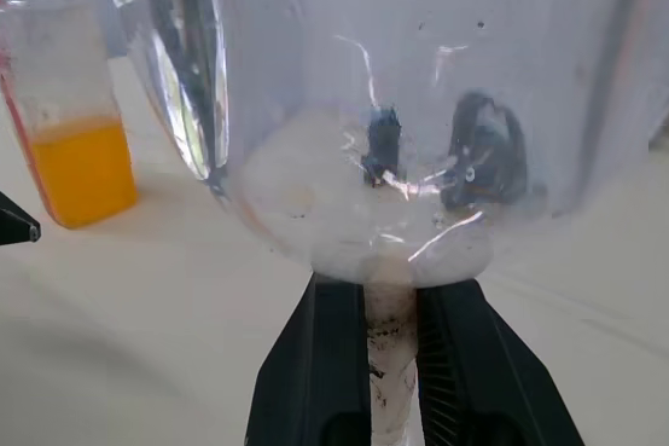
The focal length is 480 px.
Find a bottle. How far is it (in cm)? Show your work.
Pixel: (40, 34)
Endpoints: (1, 90), (104, 53)
Size in pixels = √((104 − 1)² + (90 − 53)²) = 109 px
Physical size ≈ 6.5 cm
Depth = focal length × physical size ÷ size in pixels = 480 × 6.5 ÷ 109 = 28.6 cm
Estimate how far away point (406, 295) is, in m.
0.08
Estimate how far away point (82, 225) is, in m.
0.32
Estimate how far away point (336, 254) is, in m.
0.07
